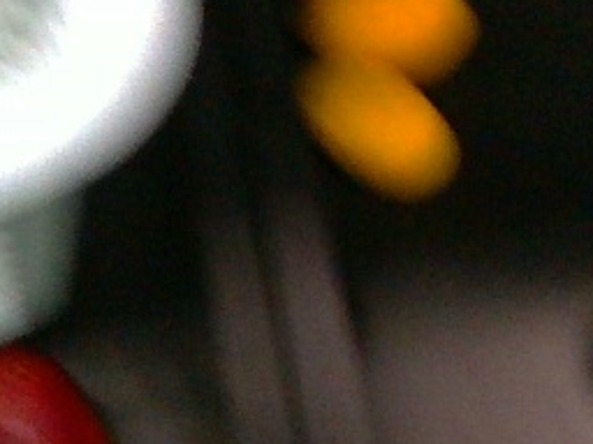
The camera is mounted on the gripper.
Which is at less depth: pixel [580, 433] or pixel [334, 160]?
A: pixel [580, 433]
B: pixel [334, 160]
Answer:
A
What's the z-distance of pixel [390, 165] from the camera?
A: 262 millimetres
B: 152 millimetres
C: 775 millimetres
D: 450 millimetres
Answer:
D
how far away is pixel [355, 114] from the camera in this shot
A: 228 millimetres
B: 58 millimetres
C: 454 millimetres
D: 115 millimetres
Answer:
C
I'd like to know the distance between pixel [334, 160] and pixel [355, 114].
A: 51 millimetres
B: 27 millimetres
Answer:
B
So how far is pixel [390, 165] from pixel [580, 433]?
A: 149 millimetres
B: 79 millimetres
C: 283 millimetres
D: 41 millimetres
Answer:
A
